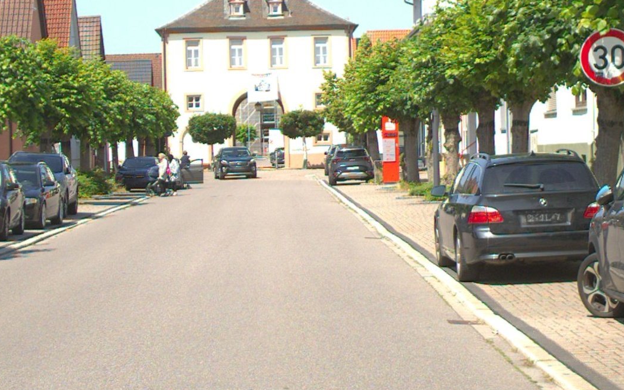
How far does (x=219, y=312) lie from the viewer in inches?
789

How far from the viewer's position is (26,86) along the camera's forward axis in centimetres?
4730

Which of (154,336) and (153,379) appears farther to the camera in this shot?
(154,336)

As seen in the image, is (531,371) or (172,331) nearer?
(531,371)

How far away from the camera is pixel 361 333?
58.9ft

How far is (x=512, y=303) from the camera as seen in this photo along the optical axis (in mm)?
21222

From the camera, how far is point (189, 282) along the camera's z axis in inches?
946

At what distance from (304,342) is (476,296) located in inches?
218

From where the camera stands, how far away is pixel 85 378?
562 inches

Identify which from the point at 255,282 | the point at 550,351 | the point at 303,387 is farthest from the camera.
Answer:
the point at 255,282

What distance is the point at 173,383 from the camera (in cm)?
1381

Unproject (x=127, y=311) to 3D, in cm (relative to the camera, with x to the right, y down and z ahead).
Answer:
(-186, 116, 2038)

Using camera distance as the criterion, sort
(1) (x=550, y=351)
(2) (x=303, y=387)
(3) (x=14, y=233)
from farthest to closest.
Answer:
(3) (x=14, y=233)
(1) (x=550, y=351)
(2) (x=303, y=387)

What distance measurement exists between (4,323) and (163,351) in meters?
3.83

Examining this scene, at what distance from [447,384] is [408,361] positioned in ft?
4.91

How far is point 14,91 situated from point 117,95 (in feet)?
71.7

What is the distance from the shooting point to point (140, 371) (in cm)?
1452

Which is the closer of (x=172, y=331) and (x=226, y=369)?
(x=226, y=369)

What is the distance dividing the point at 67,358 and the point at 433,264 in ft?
42.5

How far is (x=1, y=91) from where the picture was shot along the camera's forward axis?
154 feet

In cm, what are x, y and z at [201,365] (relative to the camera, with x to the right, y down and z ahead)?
(-82, 126, 1509)

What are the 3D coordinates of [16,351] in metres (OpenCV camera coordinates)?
(-2.44, 1.28, 16.76)

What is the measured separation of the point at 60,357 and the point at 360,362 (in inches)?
95.6
